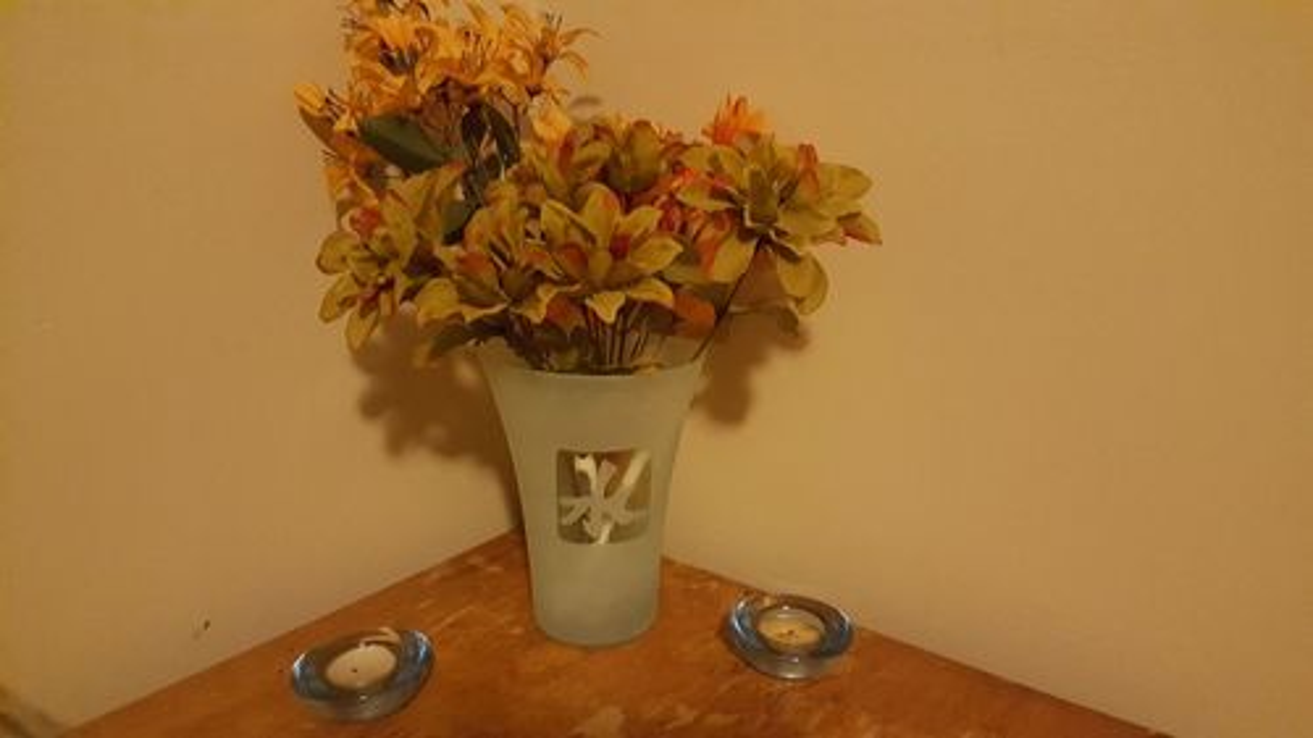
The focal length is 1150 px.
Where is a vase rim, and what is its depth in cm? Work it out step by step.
Location: (518, 366)
Edge pixels: (476, 355), (699, 371)
Size in the image = √((699 − 476)² + (371 − 355)²) = 224 px
Physical size ≈ 15.3 cm
Depth = focal length × physical size / size in the image = 1150 × 15.3 / 224 = 78.5 cm
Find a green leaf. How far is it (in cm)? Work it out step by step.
Location: (403, 143)
Edge pixels: (361, 122), (447, 161)
Size in the image = √((447 − 361)² + (161 − 122)²) = 94 px
Physical size ≈ 6.4 cm
Depth = focal length × physical size / size in the image = 1150 × 6.4 / 94 = 78.3 cm
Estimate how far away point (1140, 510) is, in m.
0.756
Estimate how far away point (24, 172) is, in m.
0.718
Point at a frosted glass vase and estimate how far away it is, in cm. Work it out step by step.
Location: (592, 489)
Edge pixels: (584, 376), (602, 644)
Size in the image = √((602 − 584)² + (644 − 376)²) = 269 px
Physical size ≈ 18.9 cm
Depth = focal length × physical size / size in the image = 1150 × 18.9 / 269 = 80.8 cm
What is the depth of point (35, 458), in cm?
74.9
